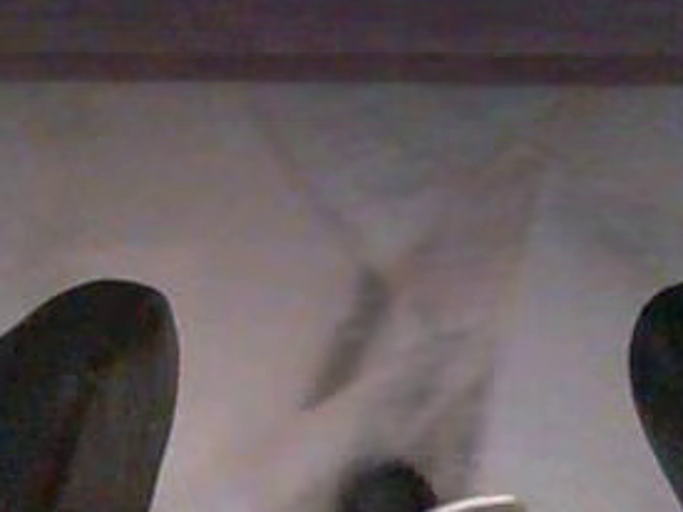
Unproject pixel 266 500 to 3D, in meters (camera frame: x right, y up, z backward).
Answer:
(-0.048, -0.158, -0.651)

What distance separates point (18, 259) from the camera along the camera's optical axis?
2.262ft

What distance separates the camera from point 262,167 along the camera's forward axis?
687mm

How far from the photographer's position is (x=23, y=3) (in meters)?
0.37

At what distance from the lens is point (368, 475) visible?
0.65 meters

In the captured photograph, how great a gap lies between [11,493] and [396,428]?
23.66 inches

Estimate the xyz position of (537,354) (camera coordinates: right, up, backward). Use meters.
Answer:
(0.128, -0.064, -0.658)

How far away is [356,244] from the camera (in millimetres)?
674

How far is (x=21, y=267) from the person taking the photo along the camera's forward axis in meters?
0.69

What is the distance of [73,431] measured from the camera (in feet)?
0.23

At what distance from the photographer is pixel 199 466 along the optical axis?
656 mm

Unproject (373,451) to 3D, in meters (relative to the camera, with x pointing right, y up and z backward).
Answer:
(0.021, -0.126, -0.653)

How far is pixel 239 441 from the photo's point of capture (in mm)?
658

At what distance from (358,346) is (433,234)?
8.9 cm
